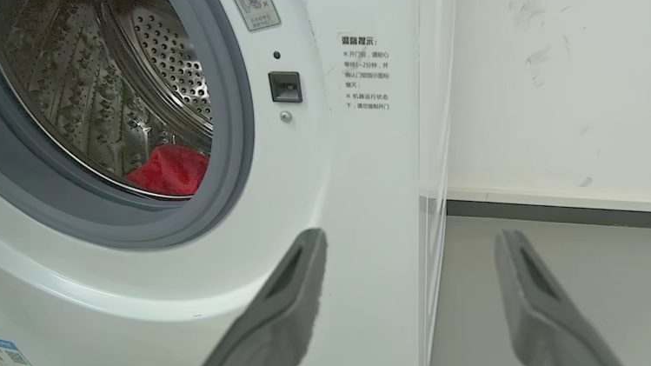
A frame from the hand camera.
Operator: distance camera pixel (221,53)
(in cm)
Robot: 33.7 centimetres
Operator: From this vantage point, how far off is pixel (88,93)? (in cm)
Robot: 75.4 centimetres
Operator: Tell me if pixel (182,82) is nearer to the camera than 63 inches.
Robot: yes
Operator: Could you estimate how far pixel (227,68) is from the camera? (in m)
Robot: 0.340 metres
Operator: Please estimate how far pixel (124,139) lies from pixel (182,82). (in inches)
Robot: 5.3 inches
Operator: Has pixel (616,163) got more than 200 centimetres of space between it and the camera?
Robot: no
